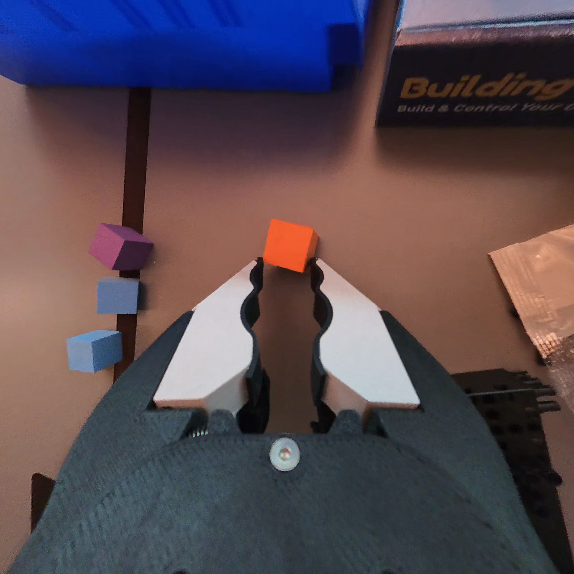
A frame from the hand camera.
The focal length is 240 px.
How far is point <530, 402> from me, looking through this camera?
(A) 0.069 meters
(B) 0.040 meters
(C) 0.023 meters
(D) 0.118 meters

D

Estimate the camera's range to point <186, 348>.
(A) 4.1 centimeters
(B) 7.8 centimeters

B

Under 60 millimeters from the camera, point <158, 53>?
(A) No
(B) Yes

A

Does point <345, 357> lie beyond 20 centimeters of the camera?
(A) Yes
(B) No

B

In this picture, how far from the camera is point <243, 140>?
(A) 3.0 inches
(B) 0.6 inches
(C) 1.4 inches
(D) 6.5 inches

D

